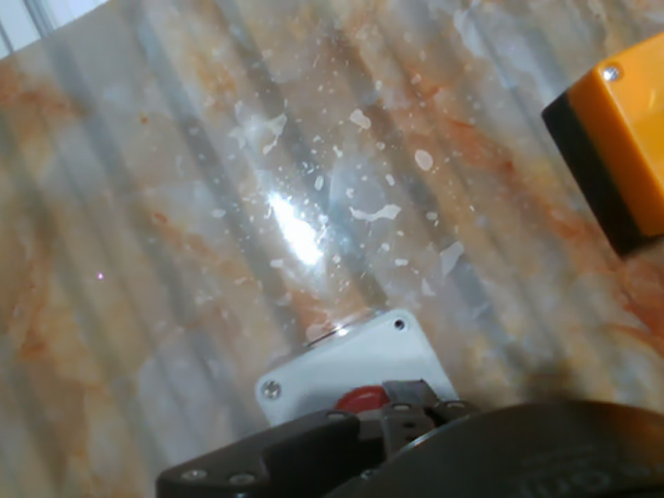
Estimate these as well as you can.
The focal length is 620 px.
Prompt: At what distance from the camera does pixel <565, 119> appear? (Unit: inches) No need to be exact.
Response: 13

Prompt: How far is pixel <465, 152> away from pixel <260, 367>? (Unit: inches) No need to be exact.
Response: 6

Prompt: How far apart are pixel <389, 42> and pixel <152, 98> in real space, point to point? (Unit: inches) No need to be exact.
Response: 5

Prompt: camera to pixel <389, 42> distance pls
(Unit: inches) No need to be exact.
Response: 13

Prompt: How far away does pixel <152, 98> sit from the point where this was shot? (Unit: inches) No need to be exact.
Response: 13

